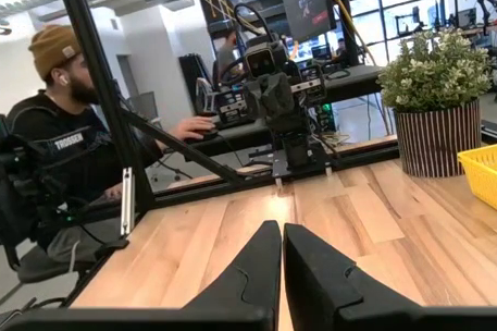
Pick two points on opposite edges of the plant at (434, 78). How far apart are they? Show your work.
Real size: about 12.6 cm
Edge pixels: (432, 32), (436, 111)
Size in the image = sqrt((436 - 432)^2 + (111 - 32)^2) = 79 px
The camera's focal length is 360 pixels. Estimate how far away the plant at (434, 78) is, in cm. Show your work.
Distance = focal length * real size / size in the image = 360 * 12.6 / 79 = 57.4 cm
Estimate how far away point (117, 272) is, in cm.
55.6
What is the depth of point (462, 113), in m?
0.550
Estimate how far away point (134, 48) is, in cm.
434.1
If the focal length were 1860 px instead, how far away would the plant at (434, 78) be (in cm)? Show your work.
Distance = focal length * real size / size in the image = 1860 * 12.6 / 79 = 296.7 cm
